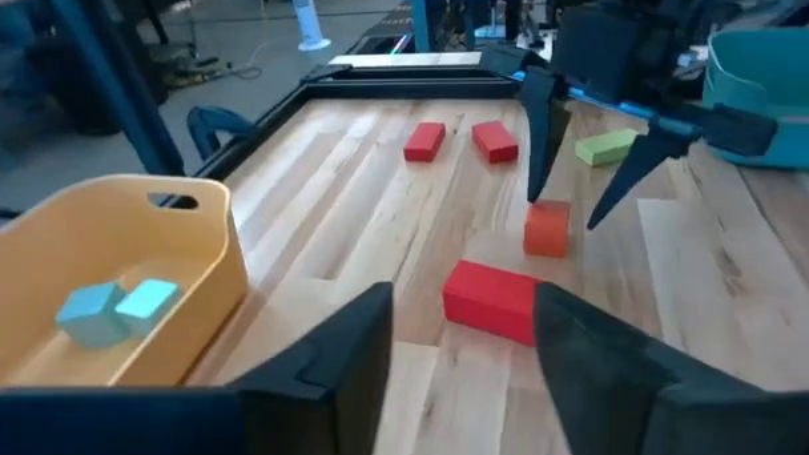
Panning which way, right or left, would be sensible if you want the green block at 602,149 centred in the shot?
right
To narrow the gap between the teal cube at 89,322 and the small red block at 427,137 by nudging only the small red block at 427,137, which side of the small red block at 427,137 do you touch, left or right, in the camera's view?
right
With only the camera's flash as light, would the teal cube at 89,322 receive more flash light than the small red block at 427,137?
yes
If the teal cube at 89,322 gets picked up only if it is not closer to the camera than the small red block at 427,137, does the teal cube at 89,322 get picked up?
no
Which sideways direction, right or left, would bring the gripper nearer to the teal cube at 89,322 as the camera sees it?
left
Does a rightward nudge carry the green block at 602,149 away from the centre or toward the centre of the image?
away from the centre
